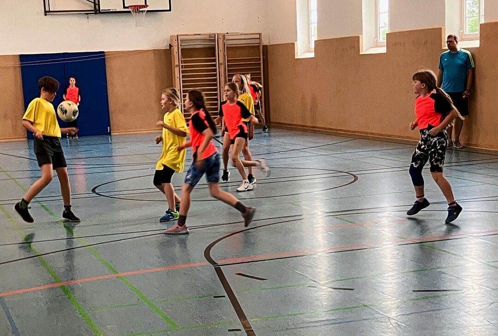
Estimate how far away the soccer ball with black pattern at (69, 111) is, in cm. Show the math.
Opposite edges: (56, 111), (78, 111)
True size ≈ 28.4 cm
Size in the image = 78 − 56 = 22 px
Focal length ≈ 660 px
Depth = focal length × true size / size in the image = 660 × 28.4 / 22 = 852.0 cm
